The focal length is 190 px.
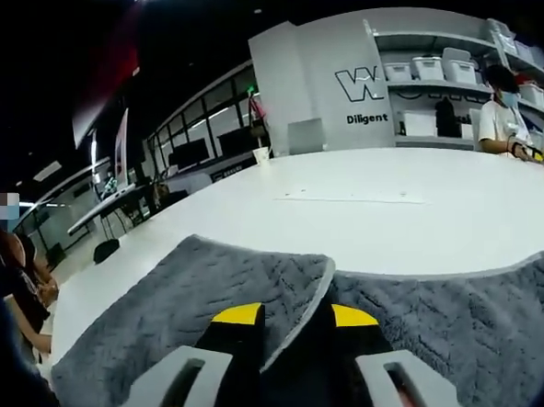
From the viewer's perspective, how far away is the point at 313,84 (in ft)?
7.284

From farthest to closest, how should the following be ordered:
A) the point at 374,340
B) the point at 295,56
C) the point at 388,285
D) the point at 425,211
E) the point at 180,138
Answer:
the point at 180,138 > the point at 295,56 > the point at 425,211 > the point at 388,285 > the point at 374,340

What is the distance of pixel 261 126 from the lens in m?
2.492

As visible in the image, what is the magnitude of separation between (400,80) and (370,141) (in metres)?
0.964

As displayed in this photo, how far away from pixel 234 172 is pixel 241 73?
7.598 feet

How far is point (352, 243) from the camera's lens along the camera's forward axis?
199 millimetres

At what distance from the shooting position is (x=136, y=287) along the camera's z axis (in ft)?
0.657

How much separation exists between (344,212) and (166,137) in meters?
6.190

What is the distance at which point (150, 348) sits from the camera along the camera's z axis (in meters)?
0.108

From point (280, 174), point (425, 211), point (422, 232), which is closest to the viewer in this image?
point (422, 232)

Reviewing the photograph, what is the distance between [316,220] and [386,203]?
114 mm

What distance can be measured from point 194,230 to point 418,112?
2266 millimetres

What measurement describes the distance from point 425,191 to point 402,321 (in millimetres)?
270

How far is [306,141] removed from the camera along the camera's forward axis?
2.258 m

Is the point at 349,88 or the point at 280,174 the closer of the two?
the point at 280,174

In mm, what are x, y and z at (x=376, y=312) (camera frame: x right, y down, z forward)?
(71, 75, 105)

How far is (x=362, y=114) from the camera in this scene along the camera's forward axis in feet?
6.863

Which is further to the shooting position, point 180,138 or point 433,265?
point 180,138

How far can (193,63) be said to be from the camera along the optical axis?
2.615 meters

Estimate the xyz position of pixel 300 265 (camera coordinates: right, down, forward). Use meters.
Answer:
(0.023, 0.050, 0.152)

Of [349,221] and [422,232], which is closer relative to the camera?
[422,232]

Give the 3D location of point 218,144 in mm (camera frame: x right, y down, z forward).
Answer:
(-1228, -1347, 4195)

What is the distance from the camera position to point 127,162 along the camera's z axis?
1.696ft
